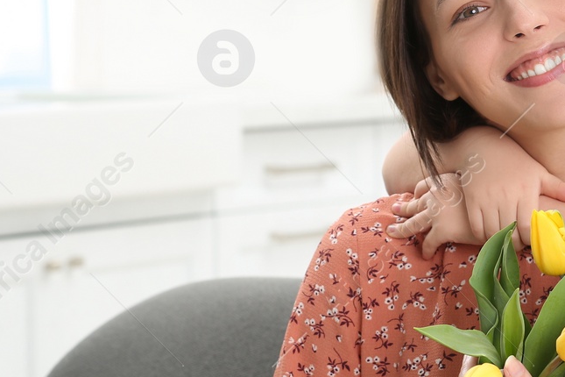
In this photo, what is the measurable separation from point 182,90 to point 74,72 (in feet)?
0.88

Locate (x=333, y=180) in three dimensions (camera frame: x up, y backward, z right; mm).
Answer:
(19, -3360, 120)

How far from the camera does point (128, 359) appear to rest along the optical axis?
5.92 ft

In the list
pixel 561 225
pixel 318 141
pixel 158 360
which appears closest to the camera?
pixel 561 225

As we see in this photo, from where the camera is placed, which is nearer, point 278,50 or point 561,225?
point 561,225

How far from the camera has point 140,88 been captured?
11.9 ft

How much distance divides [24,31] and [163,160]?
87 centimetres

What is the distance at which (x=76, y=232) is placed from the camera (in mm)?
2887

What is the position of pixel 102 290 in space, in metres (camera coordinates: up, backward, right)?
(-0.21, -2.95, -0.37)

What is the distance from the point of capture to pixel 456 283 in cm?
128

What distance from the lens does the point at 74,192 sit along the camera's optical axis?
9.25 ft

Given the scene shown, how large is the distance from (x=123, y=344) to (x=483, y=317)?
2.70 ft

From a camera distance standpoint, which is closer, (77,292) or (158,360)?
(158,360)

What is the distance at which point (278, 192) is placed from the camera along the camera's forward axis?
10.7ft

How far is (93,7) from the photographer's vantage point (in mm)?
3573

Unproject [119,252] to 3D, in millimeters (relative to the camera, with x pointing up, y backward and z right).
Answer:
(-131, -2965, -333)

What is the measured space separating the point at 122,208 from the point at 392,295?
1.73 meters

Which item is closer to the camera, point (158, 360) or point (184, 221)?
point (158, 360)

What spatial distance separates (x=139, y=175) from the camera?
2.91 metres

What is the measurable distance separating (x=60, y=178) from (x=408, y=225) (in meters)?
1.60

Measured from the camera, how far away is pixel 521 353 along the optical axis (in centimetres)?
106

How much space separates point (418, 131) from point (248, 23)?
2.53 m

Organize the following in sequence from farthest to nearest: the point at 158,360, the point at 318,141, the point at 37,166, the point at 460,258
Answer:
the point at 318,141 → the point at 37,166 → the point at 158,360 → the point at 460,258
